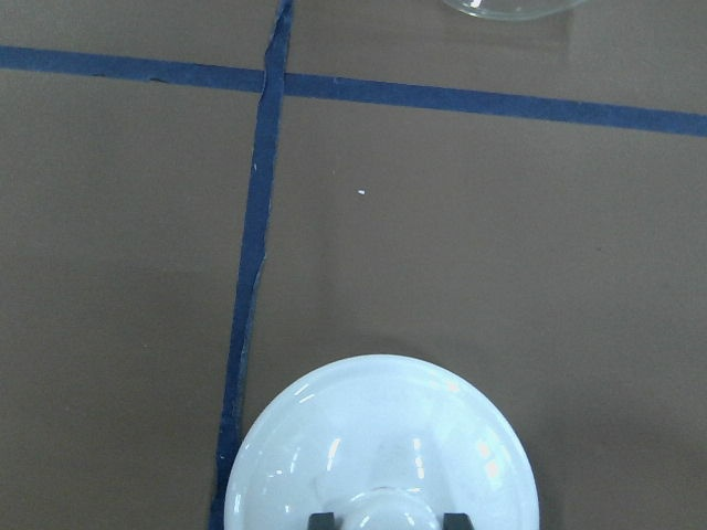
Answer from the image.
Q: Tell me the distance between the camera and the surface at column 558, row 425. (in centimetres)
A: Approx. 19.5 centimetres
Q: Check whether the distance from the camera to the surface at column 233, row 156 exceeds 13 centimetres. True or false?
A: True
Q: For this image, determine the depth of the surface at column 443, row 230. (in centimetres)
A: Approx. 20.4 centimetres
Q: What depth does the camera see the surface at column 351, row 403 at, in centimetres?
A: Approx. 18.4 centimetres
